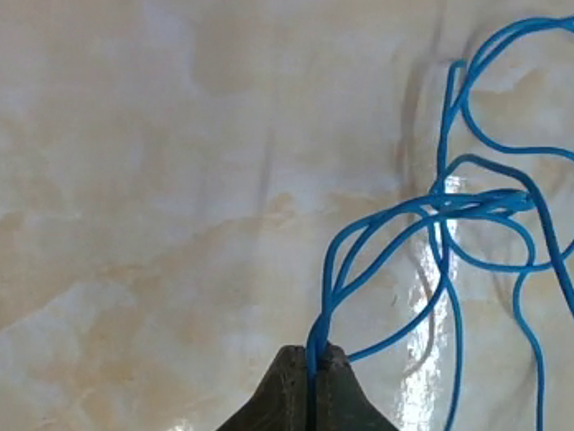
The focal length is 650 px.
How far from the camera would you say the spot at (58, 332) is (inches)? Close to 6.9 in.
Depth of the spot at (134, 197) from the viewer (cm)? The depth is 17.4 cm.
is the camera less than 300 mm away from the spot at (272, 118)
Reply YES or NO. YES
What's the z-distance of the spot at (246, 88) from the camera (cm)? Somewhere near 17.4 cm.
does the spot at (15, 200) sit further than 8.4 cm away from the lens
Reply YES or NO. YES
